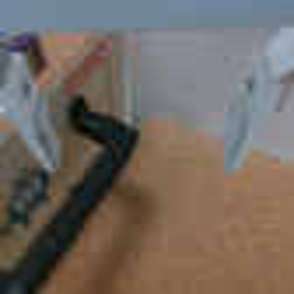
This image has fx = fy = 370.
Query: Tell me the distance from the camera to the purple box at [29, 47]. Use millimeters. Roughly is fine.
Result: Depth: 323 mm.
